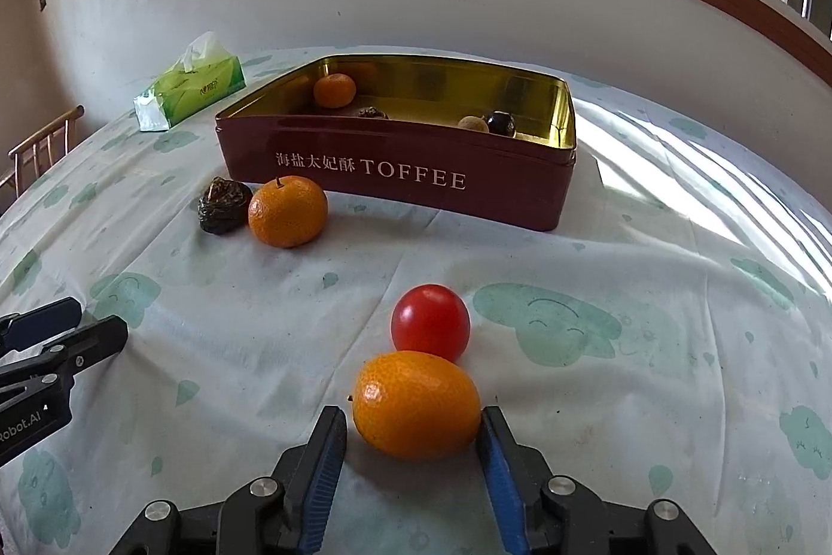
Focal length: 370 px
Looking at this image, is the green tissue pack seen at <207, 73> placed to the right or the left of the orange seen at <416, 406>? left
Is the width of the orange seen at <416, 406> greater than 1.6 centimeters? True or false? true
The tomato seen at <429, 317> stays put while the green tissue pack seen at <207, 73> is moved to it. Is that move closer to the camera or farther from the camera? closer
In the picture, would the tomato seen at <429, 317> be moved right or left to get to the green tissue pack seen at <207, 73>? left
